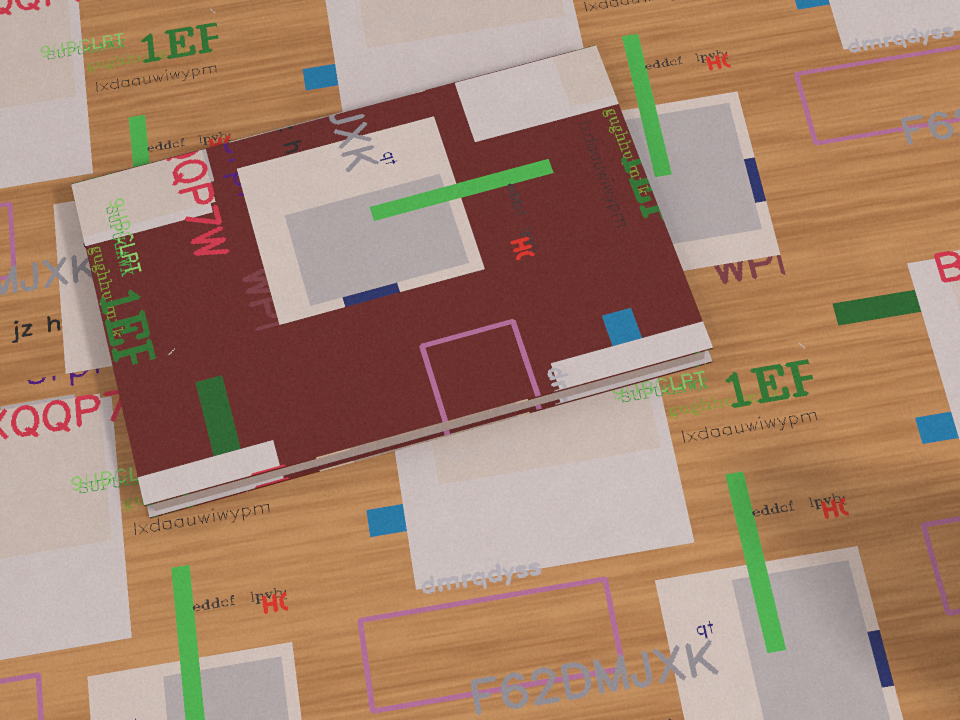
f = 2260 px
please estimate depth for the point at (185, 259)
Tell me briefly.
The z-distance from the camera to the point at (185, 259) is 70.9 centimetres.
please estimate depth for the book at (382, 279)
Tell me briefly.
The z-distance from the camera to the book at (382, 279) is 70.1 centimetres.
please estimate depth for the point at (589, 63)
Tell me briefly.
The z-distance from the camera to the point at (589, 63) is 73.7 centimetres.
